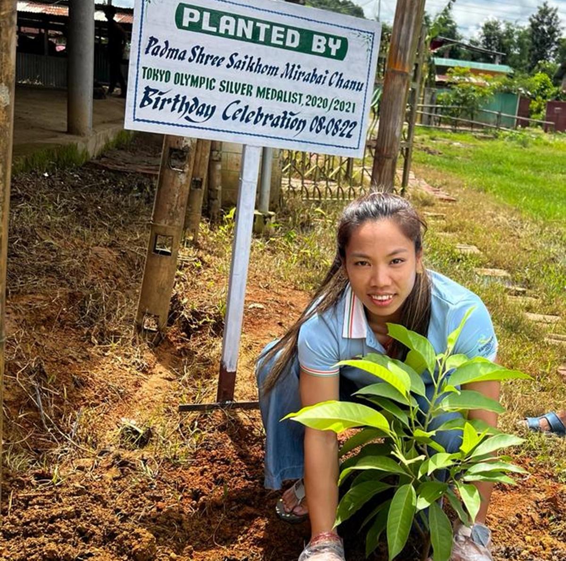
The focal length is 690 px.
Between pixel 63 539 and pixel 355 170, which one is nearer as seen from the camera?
pixel 63 539

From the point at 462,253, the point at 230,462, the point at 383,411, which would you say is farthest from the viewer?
the point at 462,253

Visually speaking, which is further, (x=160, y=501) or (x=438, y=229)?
(x=438, y=229)

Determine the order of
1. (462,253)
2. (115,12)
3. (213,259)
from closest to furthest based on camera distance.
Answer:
(213,259) → (462,253) → (115,12)

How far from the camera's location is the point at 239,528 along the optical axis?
6.93 feet

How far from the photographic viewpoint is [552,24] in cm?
7681

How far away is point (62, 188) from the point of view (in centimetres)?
469

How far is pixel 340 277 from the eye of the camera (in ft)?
6.67

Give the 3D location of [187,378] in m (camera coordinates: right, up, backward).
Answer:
(-0.39, -0.40, -2.84)

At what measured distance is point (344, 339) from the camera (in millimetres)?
1931

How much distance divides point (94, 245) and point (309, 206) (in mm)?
2642

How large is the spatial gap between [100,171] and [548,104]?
32505 mm

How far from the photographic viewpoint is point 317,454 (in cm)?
187

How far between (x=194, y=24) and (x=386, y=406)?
1.29 metres

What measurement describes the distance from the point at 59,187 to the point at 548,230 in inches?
190

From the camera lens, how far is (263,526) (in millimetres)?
2121

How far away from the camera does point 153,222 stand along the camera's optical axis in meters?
2.91

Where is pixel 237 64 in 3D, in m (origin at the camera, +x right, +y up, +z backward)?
(-0.15, 0.69, -2.22)

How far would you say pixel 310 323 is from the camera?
6.40 ft

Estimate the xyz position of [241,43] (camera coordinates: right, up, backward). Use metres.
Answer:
(-0.13, 0.76, -2.21)

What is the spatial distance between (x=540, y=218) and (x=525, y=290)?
305 centimetres

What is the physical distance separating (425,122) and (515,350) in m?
24.3

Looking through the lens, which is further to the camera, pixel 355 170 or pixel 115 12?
pixel 115 12
